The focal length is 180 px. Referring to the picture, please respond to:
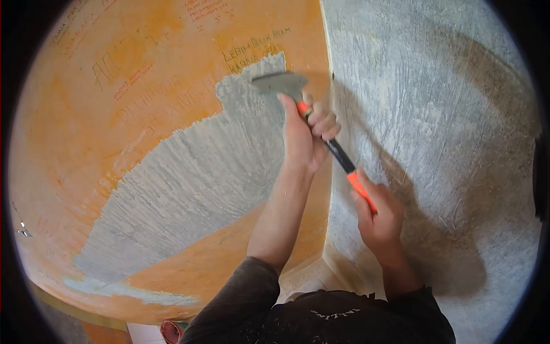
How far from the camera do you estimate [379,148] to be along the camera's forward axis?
0.303 m

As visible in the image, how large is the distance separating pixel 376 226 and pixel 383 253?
0.183 ft

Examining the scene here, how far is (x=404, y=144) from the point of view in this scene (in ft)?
0.777

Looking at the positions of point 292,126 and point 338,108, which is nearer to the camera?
point 292,126

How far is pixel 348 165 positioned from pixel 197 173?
0.275 meters

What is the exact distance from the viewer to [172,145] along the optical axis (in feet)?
0.843

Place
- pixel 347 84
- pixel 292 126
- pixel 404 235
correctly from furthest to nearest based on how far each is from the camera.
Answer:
pixel 404 235, pixel 347 84, pixel 292 126

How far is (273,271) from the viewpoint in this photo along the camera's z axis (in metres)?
0.316

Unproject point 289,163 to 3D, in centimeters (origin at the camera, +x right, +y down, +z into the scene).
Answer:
(1.6, -2.2, 26.7)

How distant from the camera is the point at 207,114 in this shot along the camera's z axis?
25.6 centimetres

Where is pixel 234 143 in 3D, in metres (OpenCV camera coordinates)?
(-0.083, -0.064, 0.320)

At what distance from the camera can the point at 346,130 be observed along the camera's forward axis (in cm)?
37.3

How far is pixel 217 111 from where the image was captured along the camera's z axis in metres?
0.262

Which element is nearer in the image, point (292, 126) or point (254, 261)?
point (292, 126)

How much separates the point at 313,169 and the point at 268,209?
0.107 m

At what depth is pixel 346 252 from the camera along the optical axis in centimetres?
84.5

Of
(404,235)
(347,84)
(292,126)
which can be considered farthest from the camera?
(404,235)

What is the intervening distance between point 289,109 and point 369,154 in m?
0.208

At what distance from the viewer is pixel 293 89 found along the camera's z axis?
0.825 ft

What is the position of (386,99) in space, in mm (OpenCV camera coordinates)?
(173, -126, 223)

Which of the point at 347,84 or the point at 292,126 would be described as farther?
the point at 347,84

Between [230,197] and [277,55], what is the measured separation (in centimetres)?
32.1

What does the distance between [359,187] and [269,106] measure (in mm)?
210
